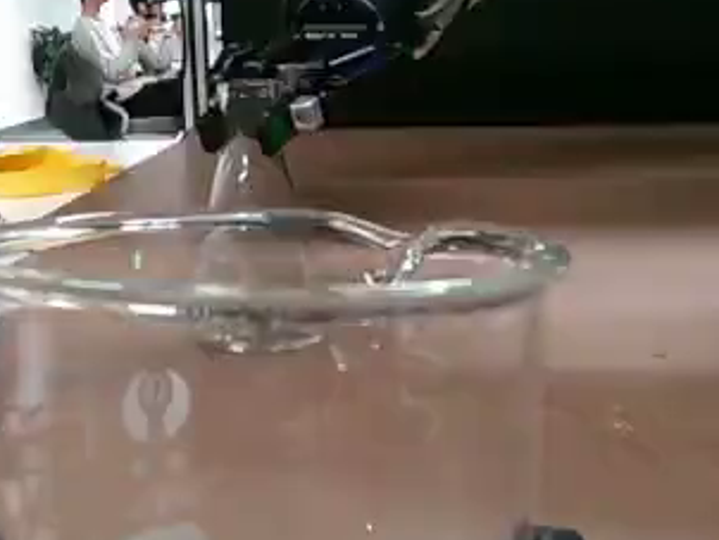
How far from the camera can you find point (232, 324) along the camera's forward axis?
0.133 meters

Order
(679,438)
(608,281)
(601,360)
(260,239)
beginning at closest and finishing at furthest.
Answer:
(260,239), (679,438), (601,360), (608,281)

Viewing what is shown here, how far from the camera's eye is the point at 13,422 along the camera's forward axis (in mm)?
135

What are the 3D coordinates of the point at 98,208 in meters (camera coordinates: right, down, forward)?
(-0.265, -0.063, 0.923)

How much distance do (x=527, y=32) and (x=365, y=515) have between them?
144.1cm

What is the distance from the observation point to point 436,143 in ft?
4.419

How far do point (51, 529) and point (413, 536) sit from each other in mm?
57

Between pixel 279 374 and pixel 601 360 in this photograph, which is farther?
pixel 601 360

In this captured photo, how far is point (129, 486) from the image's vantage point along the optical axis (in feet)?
0.446

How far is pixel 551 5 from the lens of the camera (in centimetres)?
148.5

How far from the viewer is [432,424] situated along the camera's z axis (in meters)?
0.149

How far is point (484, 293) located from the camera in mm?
146

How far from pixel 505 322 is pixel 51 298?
7.3 cm

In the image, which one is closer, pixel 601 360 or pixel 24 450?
pixel 24 450

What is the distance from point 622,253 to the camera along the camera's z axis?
0.709 meters

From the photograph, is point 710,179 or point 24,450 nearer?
point 24,450

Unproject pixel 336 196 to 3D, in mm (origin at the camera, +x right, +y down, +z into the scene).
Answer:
(-25, -77, 962)

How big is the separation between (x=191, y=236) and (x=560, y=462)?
220 mm

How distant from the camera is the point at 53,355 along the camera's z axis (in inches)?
5.19

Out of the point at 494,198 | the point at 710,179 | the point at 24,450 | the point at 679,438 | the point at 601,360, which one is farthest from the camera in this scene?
the point at 710,179

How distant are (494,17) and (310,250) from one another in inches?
53.42

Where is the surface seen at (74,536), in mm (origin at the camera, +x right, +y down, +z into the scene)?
(-42, 40, 136)

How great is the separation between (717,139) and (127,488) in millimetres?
1329
